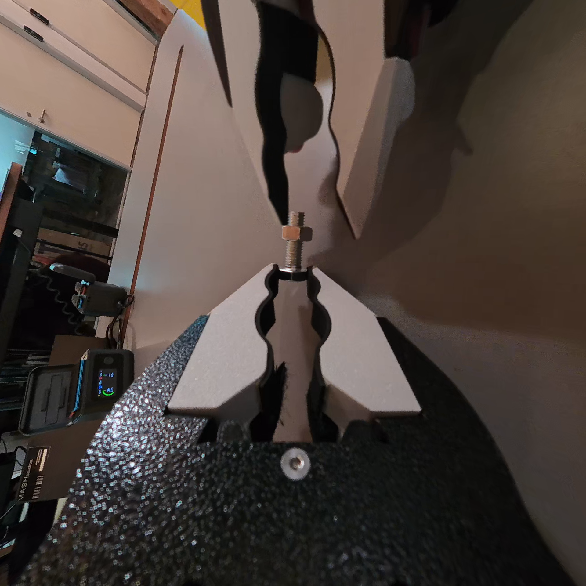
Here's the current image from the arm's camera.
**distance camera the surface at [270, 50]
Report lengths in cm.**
Roughly 10.7cm.

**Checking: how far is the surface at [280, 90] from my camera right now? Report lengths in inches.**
Roughly 4.8in.

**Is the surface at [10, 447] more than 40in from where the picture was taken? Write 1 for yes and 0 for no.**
1

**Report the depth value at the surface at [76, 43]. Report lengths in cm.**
Roughly 302.3cm.

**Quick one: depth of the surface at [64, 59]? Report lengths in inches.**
Roughly 116.4in.

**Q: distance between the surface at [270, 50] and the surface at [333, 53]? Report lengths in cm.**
Roughly 3.9cm.

